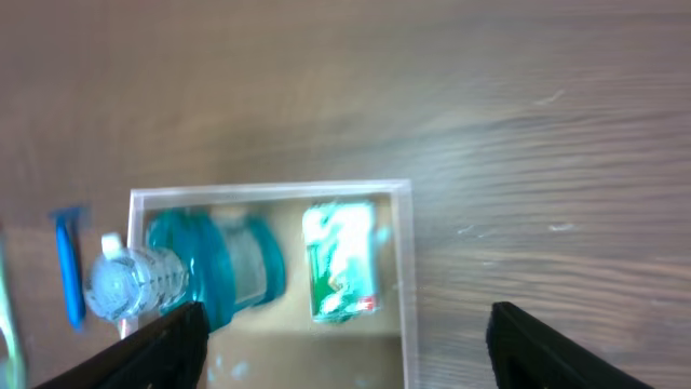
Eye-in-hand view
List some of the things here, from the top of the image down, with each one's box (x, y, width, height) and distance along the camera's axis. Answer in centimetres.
1. white box: [127, 180, 292, 209]; 31.1 cm
2. green white packet: [302, 202, 77, 121]; 28.0 cm
3. blue razor: [51, 206, 34, 124]; 36.3 cm

